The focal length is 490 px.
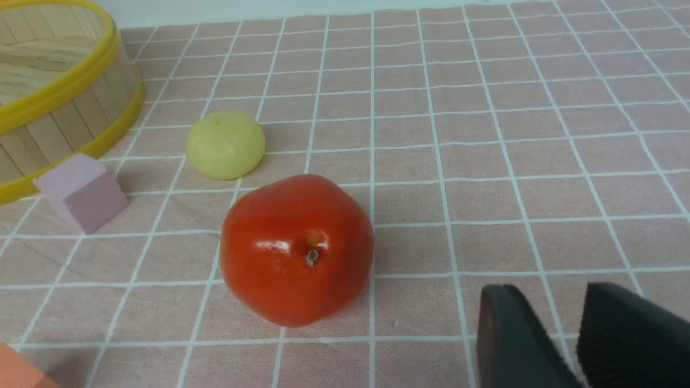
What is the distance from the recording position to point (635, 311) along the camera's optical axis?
97 millimetres

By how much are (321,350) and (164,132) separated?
24.6 cm

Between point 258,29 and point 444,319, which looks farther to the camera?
point 258,29

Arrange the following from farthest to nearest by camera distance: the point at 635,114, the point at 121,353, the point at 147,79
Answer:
the point at 147,79 → the point at 635,114 → the point at 121,353

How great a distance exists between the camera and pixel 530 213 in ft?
1.034

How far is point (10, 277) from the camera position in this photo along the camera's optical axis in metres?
0.309

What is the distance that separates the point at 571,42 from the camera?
0.461 metres

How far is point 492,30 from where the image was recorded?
0.488 m

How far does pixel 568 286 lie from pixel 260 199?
0.580 ft

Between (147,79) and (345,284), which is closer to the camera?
(345,284)

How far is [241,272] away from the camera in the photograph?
22.9cm

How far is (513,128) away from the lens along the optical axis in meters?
0.377

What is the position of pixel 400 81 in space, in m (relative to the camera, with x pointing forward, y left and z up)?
(0.436, -0.040, 0.108)

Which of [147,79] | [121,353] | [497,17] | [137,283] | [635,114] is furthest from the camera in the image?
[497,17]

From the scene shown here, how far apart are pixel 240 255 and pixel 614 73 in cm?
36.0

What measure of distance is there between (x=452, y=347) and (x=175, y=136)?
0.279 m

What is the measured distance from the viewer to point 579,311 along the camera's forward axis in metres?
0.263

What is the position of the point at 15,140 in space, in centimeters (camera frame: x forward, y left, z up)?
(33.6, 23.3, 4.2)

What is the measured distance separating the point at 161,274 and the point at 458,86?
281 mm

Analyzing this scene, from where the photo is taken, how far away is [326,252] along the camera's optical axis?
222 millimetres

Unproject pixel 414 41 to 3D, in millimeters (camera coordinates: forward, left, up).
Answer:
(486, -59, 161)

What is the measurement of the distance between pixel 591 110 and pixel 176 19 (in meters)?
0.448
